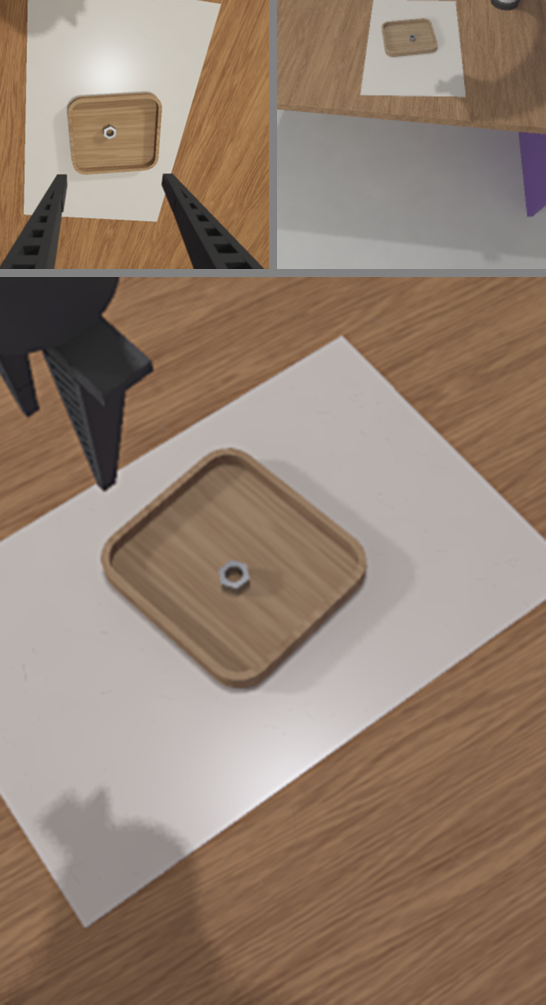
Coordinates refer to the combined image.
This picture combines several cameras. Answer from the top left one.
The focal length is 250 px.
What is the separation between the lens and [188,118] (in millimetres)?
432

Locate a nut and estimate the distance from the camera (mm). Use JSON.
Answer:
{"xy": [112, 134], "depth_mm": 405}

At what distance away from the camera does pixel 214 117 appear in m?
0.442

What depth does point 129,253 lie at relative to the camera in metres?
0.538

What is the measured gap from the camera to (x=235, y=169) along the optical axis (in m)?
0.498

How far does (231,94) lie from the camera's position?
0.431 metres

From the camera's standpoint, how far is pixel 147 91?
0.396m

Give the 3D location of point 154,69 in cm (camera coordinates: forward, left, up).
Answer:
(38.5, -2.8, 9.9)

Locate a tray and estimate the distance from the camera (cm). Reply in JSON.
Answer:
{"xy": [129, 138], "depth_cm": 42.1}

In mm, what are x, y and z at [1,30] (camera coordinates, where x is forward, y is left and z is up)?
(316, 181, 142)

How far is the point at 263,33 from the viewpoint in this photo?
40.0cm

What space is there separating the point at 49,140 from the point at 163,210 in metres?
0.266

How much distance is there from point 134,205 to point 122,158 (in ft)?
0.359

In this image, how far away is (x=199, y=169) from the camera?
48.2cm
